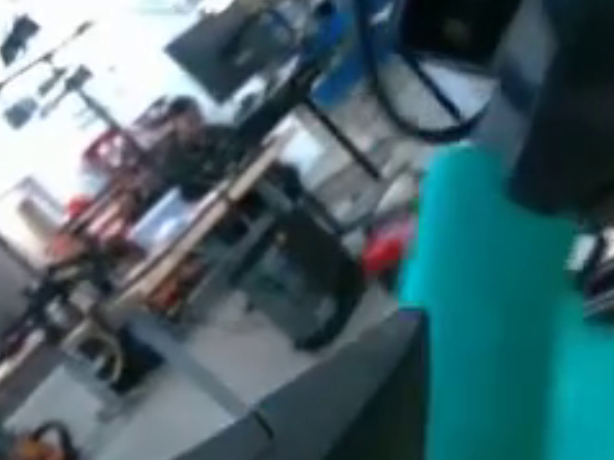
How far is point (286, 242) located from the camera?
4040 mm

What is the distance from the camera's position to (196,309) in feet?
13.76

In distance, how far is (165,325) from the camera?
13.206ft

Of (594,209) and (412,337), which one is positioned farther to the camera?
(594,209)

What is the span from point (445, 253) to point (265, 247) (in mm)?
3870

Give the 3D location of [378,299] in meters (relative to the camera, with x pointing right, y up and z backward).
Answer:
(0.339, -0.316, -3.855)

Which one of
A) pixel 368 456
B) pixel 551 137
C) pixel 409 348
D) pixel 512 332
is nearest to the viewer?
pixel 368 456

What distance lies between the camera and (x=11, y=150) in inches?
177.65

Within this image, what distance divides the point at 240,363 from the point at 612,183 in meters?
4.02

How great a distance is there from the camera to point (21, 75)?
14.714 ft

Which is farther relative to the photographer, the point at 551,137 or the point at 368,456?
the point at 551,137

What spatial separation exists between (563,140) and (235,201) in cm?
387.8

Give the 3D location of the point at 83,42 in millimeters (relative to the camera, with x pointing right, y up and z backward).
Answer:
(-1090, 953, -4534)

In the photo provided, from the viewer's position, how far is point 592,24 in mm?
215

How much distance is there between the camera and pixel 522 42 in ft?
0.73

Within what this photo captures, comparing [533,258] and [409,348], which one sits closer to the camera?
[409,348]

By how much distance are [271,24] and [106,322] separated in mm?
1725

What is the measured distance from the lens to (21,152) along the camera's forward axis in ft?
14.83

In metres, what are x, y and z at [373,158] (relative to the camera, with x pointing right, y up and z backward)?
(0.408, 0.428, -4.996)

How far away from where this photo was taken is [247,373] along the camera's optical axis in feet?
13.60

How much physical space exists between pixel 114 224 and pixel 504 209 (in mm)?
4140

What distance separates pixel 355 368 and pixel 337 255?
401.3cm

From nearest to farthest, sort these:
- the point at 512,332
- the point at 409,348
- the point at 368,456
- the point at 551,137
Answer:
the point at 368,456
the point at 409,348
the point at 512,332
the point at 551,137
